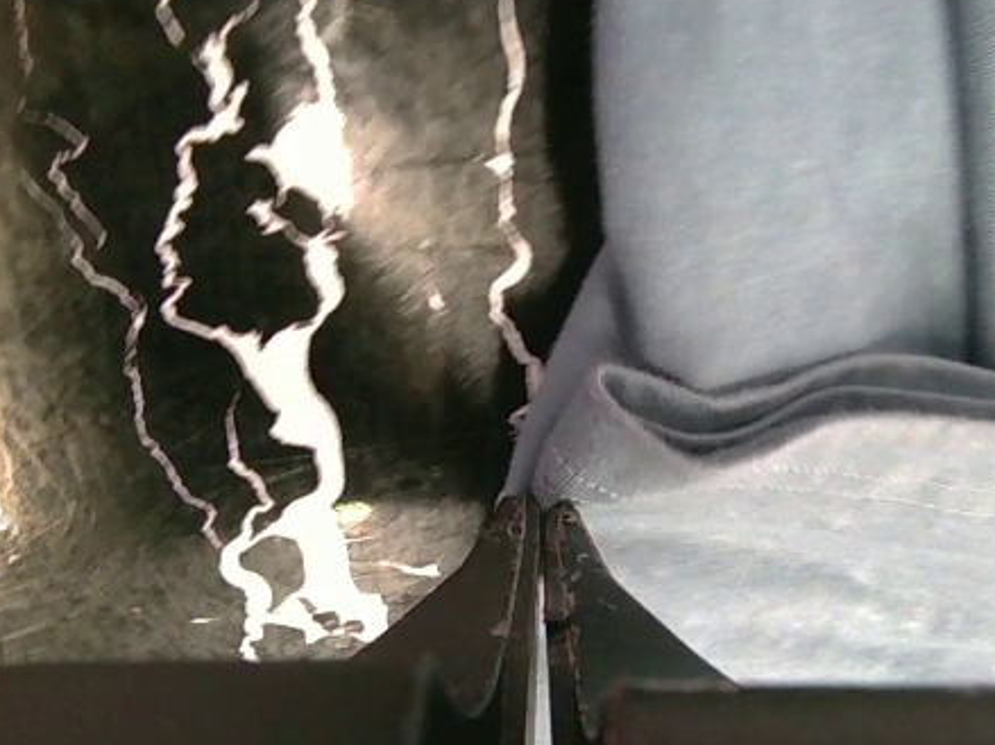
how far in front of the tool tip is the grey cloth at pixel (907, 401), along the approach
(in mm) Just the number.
21

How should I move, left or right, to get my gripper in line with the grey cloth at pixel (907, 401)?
right

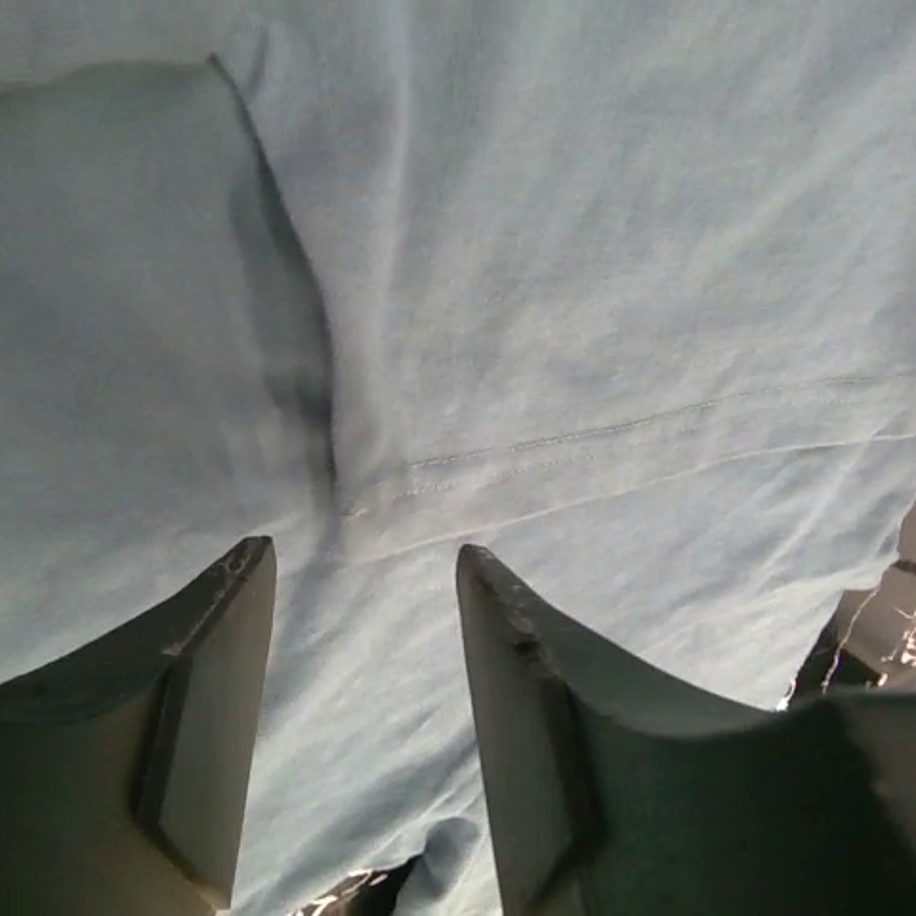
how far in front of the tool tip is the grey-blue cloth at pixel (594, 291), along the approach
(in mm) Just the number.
61

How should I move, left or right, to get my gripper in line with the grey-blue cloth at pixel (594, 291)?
right

